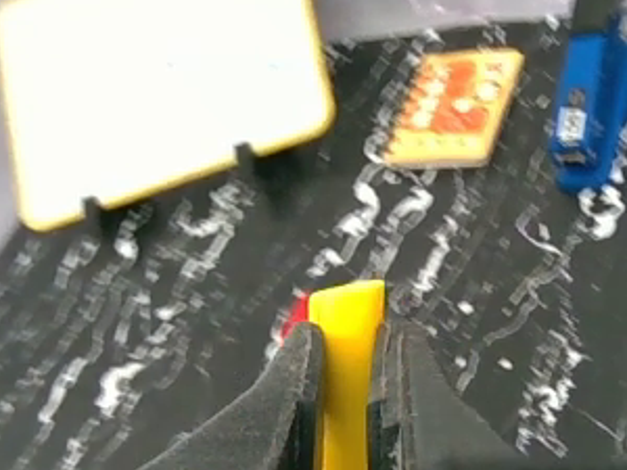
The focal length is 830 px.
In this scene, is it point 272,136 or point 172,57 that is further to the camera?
point 172,57

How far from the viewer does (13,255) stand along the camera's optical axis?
0.77 m

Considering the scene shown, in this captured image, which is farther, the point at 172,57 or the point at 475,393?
the point at 172,57

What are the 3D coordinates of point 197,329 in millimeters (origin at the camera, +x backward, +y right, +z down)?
(-576, -78, 65)

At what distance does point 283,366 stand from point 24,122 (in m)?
0.68

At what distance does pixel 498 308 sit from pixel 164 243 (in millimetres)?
306

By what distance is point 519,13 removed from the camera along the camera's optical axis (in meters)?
0.62

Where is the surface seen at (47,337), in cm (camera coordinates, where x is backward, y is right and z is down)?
(-66.5, -20.6, 8.0)

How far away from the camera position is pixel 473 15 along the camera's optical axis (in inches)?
25.53

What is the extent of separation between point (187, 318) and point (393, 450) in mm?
513

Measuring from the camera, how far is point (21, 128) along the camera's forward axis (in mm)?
739

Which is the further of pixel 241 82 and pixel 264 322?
pixel 241 82

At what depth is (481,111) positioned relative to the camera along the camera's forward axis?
552 millimetres

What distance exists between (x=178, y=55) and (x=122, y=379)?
0.26 metres

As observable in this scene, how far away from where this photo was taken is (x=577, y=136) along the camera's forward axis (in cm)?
45.6

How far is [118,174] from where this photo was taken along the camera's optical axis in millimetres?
684

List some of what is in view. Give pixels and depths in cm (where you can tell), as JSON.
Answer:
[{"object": "yellow pen cap", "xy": [347, 318], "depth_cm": 14.3}, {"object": "red cap", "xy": [293, 312]}]

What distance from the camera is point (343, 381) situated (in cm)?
14.4
